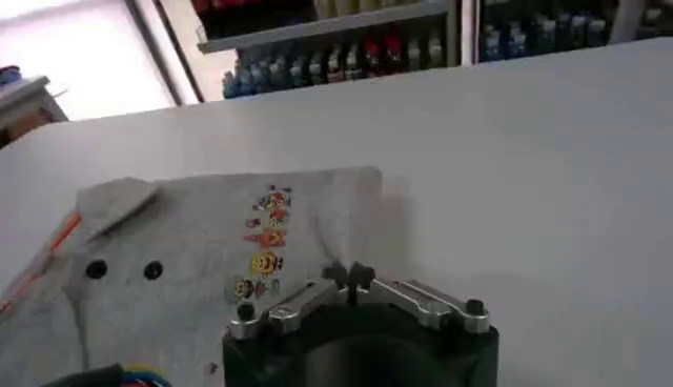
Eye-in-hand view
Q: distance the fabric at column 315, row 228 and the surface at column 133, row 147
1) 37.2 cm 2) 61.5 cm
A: 1
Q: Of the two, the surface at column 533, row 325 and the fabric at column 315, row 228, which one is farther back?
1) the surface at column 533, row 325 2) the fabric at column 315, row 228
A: 2
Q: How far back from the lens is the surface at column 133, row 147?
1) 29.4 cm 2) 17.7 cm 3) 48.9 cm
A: 3
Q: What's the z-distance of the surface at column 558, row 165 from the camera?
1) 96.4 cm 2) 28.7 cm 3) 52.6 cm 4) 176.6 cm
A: 2
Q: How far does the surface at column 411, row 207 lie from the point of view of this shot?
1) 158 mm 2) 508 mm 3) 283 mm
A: 3
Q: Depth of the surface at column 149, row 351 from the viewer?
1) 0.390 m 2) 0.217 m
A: 2
